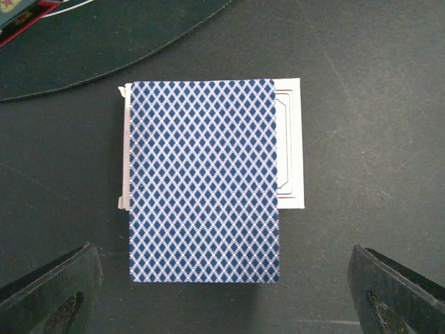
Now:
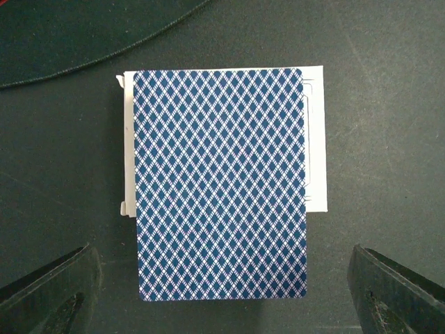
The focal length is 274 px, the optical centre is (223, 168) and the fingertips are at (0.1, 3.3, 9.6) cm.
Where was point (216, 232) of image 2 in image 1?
[198, 221]
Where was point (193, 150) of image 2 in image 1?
[180, 149]
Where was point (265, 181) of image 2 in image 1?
[242, 176]
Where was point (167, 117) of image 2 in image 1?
[158, 120]
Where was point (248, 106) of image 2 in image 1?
[228, 112]
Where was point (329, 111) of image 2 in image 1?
[310, 119]
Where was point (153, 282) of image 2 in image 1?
[142, 265]
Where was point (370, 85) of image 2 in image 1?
[347, 95]
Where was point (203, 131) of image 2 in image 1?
[189, 132]
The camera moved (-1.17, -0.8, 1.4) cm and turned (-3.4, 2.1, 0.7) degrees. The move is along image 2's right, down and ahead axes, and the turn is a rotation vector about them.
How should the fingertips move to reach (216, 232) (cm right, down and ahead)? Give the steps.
In image 1: (198, 221)
Lens distortion: small
With the camera's turn undone = (198, 221) rotated by (3.4, -2.1, -0.7) degrees = (189, 205)
Disparity in x = 189 − 216 = -27 px
Pixels from centre = 189 − 223 = -34 px
Depth = (focal length × move right − pixels from centre × move ahead) ÷ disparity = (274 × (-1.17) − (-34) × 1.4) ÷ (-27) = (-320.58 − (-47.6)) ÷ (-27) = -272.98 ÷ (-27) = 10.1 cm
Right of the camera = (x − centre x) × depth ÷ focal length = (216 − 223) × 10.1 ÷ 274 = -0.3 cm
Down from the camera = (y − centre y) × depth ÷ focal length = (232 − 168) × 10.1 ÷ 274 = 2.4 cm
Offset = (right, down, depth) − fingertips = (-0.3, 2.4, 10.1) − (0.1, 3.3, 9.6) = (-0.4, -0.9, 0.5) cm
Would closing now pinch that exact spot? maybe
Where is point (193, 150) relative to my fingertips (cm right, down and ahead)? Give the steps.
In image 1: (180, 149)
Lens distortion: small
With the camera's turn undone = (180, 149) rotated by (3.4, -2.1, -0.7) degrees = (169, 133)
Disparity in x = 169 − 193 = -24 px
Pixels from centre = 169 − 223 = -54 px
Depth = (focal length × move right − pixels from centre × move ahead) ÷ disparity = (274 × (-1.17) − (-54) × 1.4) ÷ (-24) = (-320.58 − (-75.6)) ÷ (-24) = -244.98 ÷ (-24) = 10.2 cm
Right of the camera = (x − centre x) × depth ÷ focal length = (193 − 223) × 10.2 ÷ 274 = -1.1 cm
Down from the camera = (y − centre y) × depth ÷ focal length = (150 − 168) × 10.2 ÷ 274 = -0.7 cm
Offset = (right, down, depth) − fingertips = (-1.1, -0.7, 10.2) − (0.1, 3.3, 9.6) = (-1.2, -4.0, 0.6) cm
Would closing now pinch that exact spot? no
